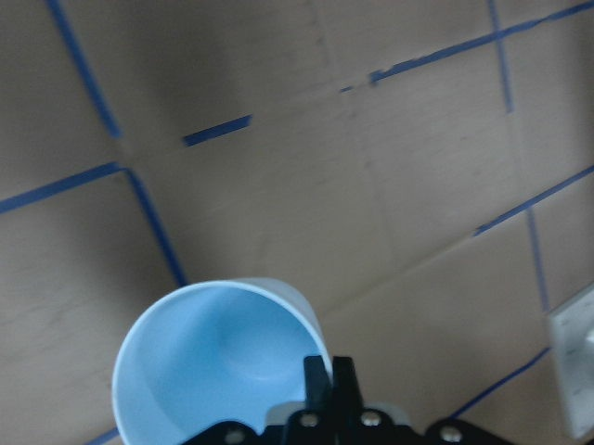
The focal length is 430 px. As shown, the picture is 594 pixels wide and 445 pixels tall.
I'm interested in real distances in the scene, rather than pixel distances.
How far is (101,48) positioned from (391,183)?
0.336 m

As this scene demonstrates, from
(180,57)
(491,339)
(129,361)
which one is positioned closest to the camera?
(129,361)

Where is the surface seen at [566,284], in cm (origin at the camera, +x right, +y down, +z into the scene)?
(43.2, 10.1, 69.5)

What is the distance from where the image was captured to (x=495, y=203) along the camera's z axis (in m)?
0.602

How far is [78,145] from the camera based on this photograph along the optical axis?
1.233 ft

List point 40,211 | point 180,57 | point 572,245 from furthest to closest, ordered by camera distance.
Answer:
point 572,245 > point 180,57 > point 40,211

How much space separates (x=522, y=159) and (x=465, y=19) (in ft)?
0.696

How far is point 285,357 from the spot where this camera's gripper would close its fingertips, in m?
0.059

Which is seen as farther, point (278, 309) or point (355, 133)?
point (355, 133)

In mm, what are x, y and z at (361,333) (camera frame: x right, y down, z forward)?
(76, 139, 535)

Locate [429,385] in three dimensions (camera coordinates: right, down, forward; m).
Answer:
(0.179, 0.227, 0.597)

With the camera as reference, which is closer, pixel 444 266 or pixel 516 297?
pixel 444 266

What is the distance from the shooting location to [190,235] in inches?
16.86

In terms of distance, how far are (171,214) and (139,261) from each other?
0.177 ft

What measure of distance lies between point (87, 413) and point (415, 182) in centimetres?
43.8

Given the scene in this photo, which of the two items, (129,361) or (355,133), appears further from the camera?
(355,133)

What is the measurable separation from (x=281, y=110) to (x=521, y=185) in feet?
1.257

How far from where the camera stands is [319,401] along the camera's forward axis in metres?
0.125

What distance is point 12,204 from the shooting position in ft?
1.186

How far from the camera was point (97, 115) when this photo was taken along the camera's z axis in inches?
14.92

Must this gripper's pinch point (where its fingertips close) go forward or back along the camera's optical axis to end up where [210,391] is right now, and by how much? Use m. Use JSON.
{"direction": "forward", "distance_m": 0.039}

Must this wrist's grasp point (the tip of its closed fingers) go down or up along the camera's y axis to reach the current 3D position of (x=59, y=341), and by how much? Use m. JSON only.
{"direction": "down", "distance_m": 0.051}

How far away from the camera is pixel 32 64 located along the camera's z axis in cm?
35.3

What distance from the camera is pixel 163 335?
18.0 centimetres

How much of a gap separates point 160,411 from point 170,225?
26.4 centimetres

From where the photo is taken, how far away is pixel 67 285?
1.273 feet

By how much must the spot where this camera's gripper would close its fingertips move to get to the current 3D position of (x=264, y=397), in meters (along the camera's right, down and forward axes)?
(-0.029, 0.026, 0.046)
